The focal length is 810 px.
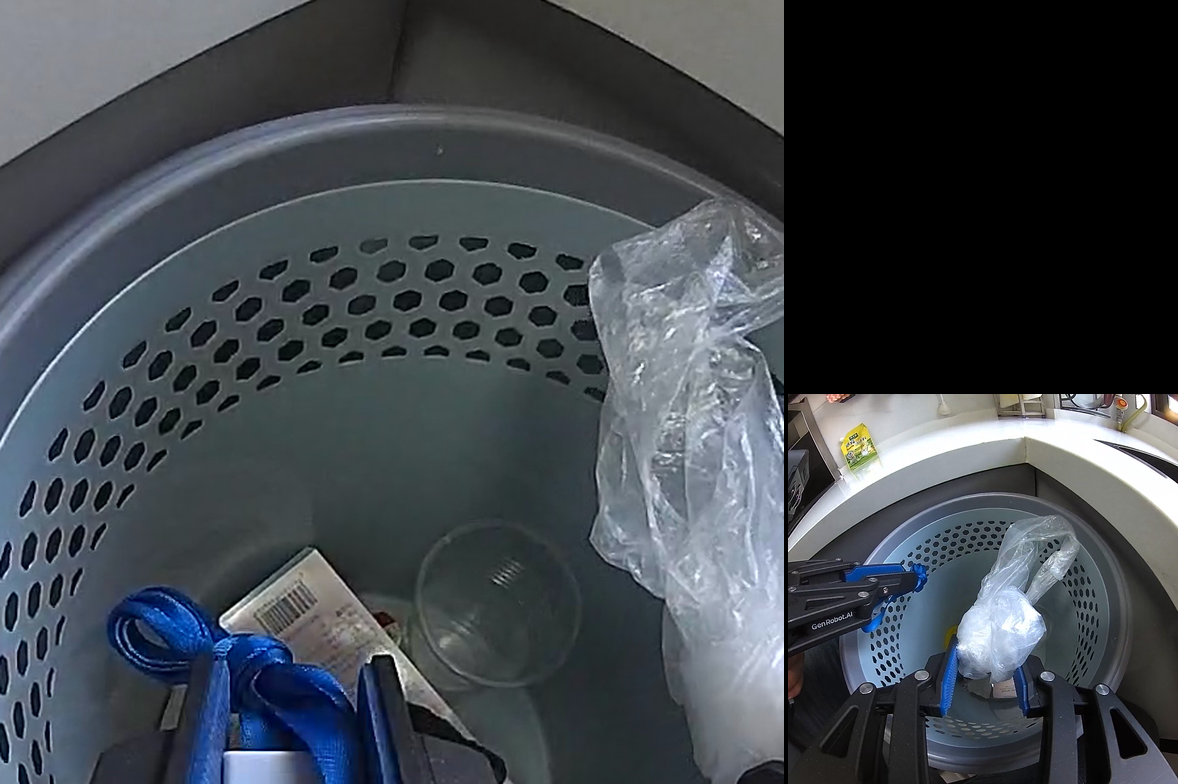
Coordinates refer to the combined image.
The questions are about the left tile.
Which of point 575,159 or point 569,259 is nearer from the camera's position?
point 575,159

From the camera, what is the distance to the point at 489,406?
0.278 m

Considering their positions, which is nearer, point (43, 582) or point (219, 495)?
point (43, 582)

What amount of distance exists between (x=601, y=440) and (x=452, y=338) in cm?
9.4

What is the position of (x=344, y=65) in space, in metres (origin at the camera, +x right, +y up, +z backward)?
(-0.012, 0.096, -0.222)

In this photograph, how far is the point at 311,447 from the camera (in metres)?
0.277

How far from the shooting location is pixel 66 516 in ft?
0.587

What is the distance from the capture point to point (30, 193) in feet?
0.456

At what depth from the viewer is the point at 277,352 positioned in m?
0.231

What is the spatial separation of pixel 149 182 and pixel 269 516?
16.6 cm

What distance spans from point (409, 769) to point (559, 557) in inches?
9.24

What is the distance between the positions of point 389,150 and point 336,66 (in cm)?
4.6

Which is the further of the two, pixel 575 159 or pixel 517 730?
pixel 517 730

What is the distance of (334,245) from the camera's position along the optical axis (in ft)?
0.687

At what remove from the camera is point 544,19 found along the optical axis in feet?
0.673

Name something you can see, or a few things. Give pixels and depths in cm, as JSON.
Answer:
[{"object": "blue strap", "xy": [294, 715], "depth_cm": 11.7}]

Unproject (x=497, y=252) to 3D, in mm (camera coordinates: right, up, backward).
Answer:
(30, 40, -228)

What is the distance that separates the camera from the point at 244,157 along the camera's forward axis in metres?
0.172
